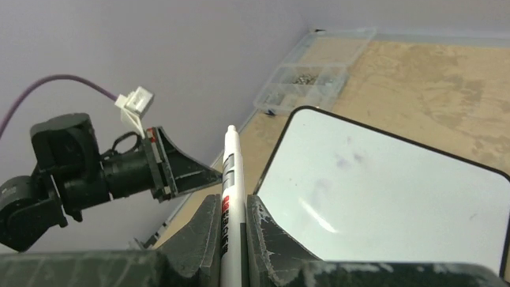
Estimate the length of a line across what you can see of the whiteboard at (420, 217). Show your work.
Real size ≈ 29.7 cm
Edges: (267, 166), (507, 246)
Size in pixels = √((507 − 267)² + (246 − 166)²) = 253 px
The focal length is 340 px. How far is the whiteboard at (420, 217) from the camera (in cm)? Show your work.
Distance from the camera = focal length × real size ÷ size in pixels = 340 × 29.7 ÷ 253 = 39.9 cm
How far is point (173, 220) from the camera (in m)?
0.844
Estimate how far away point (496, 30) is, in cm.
59.7
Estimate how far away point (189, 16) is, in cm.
76.8
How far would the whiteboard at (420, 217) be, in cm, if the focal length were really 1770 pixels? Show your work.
Distance from the camera = focal length × real size ÷ size in pixels = 1770 × 29.7 ÷ 253 = 207.8 cm
